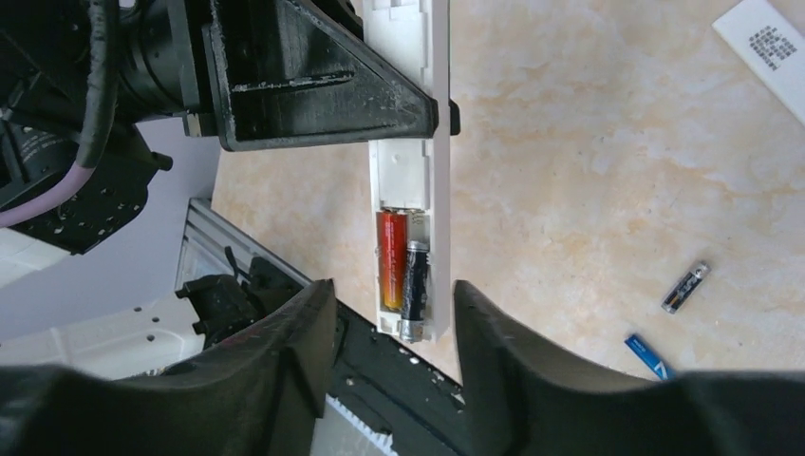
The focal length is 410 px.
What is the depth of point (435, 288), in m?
0.172
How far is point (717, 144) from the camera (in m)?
0.287
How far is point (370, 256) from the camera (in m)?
0.479
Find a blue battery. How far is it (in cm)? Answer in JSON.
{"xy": [635, 342], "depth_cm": 31.5}
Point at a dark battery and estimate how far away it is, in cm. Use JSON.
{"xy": [415, 289], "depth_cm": 17.2}
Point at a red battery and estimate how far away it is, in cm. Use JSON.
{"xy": [392, 222], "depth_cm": 17.1}
